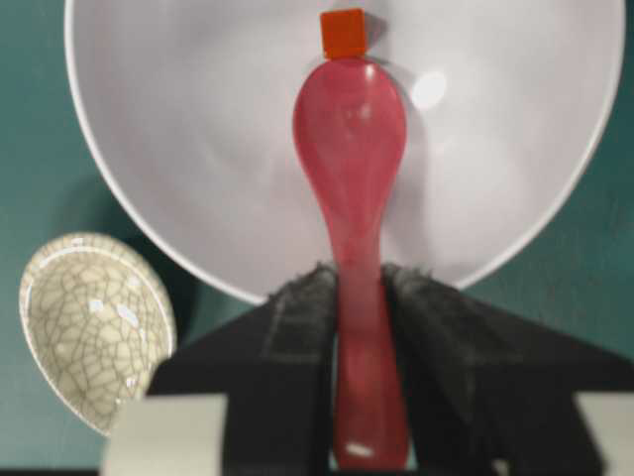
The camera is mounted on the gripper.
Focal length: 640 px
The range from the camera to the red block located at x=344, y=32 is 219 millimeters.
By my estimate, the point at x=259, y=233 is 219 millimeters from the camera.
The camera sees the bowl located at x=179, y=148 at a depth of 217 millimeters.
The distance between the lens and the point at x=56, y=282 is 257 millimeters.
The nearer to the camera, of the point at x=627, y=178 and the point at x=84, y=53, is the point at x=84, y=53.
The direct distance between the bowl located at x=179, y=148 and the red block located at x=344, y=32 works out to 68 millimeters.
From the viewpoint of this photo, the point at x=432, y=221 is 216 millimeters away.
With the point at x=189, y=38 set to zero depth, the point at x=54, y=288 sits at 39 millimeters.
